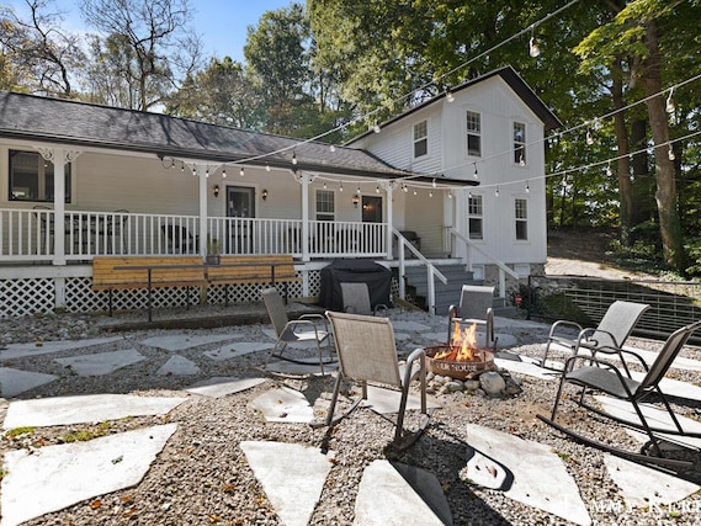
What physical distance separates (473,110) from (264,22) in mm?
22195

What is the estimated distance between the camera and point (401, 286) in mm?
10411

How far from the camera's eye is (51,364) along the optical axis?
14.5 feet

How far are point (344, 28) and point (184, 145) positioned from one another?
14.2 metres

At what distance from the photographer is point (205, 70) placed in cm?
2186

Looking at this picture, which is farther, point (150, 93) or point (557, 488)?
point (150, 93)

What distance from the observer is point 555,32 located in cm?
1789

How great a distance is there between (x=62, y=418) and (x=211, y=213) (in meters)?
8.15

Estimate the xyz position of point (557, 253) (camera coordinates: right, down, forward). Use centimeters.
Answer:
(988, -47, 1914)

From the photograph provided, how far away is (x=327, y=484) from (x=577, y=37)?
20.6 metres

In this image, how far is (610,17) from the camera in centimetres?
1648

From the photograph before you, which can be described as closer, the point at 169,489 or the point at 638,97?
the point at 169,489

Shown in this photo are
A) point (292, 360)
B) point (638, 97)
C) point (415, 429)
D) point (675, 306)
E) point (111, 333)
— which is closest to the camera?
point (415, 429)

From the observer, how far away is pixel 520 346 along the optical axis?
6382 millimetres

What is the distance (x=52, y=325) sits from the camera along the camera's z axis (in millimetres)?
6191

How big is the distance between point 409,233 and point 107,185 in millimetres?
9160

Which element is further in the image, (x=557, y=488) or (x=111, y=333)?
(x=111, y=333)

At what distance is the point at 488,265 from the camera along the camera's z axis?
13609 millimetres

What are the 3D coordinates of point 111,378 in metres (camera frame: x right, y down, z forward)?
(-2.55, 1.24, 4.06)

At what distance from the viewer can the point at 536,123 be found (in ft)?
51.6

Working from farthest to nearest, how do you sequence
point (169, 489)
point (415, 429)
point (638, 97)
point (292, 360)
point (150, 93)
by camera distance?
point (150, 93) → point (638, 97) → point (292, 360) → point (415, 429) → point (169, 489)

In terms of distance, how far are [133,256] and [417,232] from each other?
982cm

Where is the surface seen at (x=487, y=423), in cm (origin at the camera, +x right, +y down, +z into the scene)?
(115, 135, 334)
